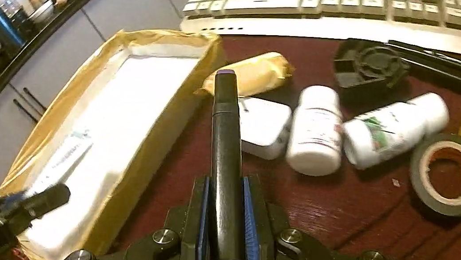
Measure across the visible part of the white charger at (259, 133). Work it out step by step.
Real span ≈ 4.3 cm
Opposite edges: (255, 155), (267, 100)
Apparent span = √((267 − 255)² + (155 − 100)²) = 56 px
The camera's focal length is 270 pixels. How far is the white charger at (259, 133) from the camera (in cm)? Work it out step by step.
Distance from the camera = focal length × real span ÷ apparent span = 270 × 4.3 ÷ 56 = 20.7 cm
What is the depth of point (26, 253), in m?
0.18
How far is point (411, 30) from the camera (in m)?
0.22
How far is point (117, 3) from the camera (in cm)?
96.1
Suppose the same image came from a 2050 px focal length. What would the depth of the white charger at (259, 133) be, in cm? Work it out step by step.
Distance from the camera = focal length × real span ÷ apparent span = 2050 × 4.3 ÷ 56 = 157.4 cm
